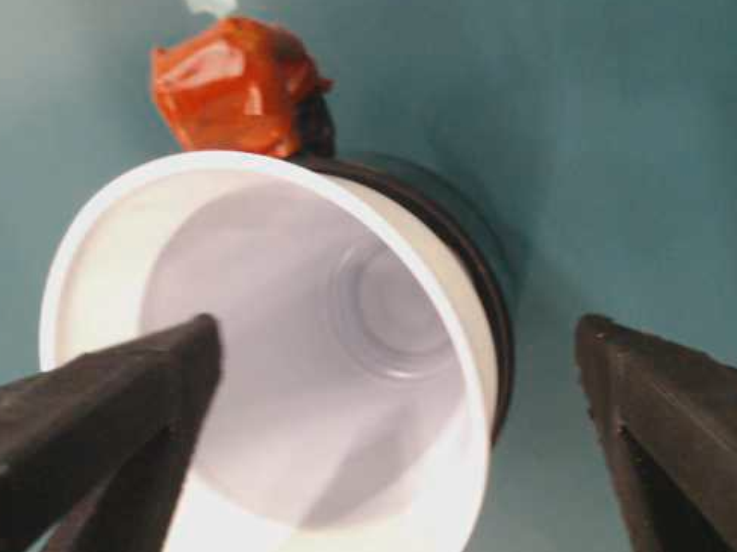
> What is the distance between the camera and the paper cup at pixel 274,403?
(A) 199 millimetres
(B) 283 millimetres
A
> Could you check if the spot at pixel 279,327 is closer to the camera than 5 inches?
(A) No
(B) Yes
A
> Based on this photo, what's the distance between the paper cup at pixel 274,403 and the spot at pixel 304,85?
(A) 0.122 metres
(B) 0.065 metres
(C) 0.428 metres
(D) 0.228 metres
B
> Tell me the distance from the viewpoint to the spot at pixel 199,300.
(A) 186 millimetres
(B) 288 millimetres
A
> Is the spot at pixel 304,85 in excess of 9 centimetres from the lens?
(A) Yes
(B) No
A
